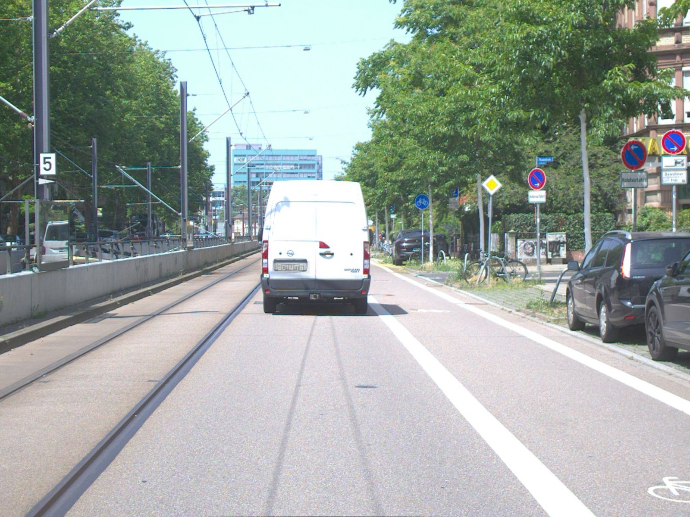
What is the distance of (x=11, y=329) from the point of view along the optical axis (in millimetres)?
21001

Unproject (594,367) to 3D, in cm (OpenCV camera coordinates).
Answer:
(291, 126, 1727)

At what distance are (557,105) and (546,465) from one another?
17007mm

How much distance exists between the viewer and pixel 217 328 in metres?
23.5

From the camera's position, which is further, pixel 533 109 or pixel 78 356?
pixel 533 109

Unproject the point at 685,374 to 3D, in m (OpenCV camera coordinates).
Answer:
(3.75, 1.27, 16.35)

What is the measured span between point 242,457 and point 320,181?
16.9 m

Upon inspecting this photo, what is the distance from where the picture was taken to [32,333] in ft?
66.8

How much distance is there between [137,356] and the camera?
59.4 ft

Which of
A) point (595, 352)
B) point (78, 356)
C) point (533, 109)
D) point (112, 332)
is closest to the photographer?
point (78, 356)

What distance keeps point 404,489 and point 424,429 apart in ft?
8.90

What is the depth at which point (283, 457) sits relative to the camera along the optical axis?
1016cm

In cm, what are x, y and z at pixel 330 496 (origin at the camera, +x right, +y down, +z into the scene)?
(-8, 139, 872)

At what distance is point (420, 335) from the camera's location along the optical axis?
22.5m

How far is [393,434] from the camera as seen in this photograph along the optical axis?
11.4 meters

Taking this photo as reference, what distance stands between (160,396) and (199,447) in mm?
3336

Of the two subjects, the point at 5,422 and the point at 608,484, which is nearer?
the point at 608,484

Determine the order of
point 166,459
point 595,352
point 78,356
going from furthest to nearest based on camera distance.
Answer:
point 595,352, point 78,356, point 166,459

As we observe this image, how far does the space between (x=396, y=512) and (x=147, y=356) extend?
10242 mm

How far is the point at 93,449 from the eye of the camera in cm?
1034

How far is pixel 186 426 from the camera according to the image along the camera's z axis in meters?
11.7

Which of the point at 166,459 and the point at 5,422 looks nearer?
the point at 166,459

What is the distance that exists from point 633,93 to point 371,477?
17705mm
